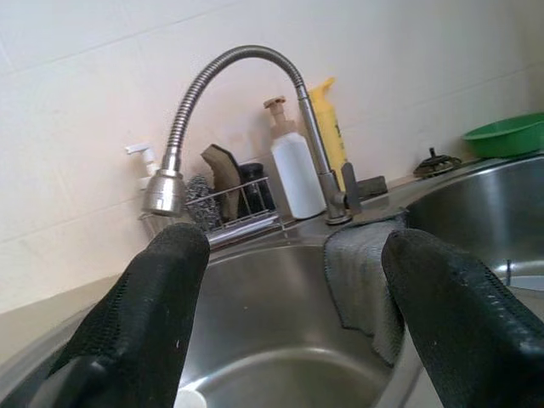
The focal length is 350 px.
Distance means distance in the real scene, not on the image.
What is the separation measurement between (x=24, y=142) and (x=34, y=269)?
0.670ft

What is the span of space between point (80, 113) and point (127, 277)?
0.562 m

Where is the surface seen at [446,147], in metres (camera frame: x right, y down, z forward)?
(0.304, -0.100, 0.607)

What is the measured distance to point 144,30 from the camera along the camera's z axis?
0.528 metres

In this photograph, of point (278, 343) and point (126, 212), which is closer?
point (278, 343)

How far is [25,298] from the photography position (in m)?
0.560

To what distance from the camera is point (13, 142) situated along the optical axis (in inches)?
20.74

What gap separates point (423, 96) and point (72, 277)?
0.664 meters

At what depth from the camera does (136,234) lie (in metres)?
0.566

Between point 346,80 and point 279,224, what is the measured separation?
26.5cm

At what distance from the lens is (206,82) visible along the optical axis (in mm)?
370

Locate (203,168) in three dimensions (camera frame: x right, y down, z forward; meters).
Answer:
(-0.115, -0.057, 0.561)

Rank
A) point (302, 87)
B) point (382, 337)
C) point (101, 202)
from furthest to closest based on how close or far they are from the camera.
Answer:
point (101, 202), point (302, 87), point (382, 337)

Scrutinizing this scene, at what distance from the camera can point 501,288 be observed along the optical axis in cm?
6.4

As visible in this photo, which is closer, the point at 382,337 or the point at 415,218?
the point at 382,337

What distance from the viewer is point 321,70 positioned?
0.561m

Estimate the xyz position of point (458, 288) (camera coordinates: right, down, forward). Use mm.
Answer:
(36, 17, 67)

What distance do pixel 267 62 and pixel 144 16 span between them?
0.652ft

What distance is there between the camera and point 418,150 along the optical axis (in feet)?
1.972

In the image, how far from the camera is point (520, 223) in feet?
1.620

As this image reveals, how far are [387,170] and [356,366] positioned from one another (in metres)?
0.326

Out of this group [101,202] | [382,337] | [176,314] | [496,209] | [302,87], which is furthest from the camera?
[101,202]

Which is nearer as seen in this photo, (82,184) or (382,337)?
(382,337)
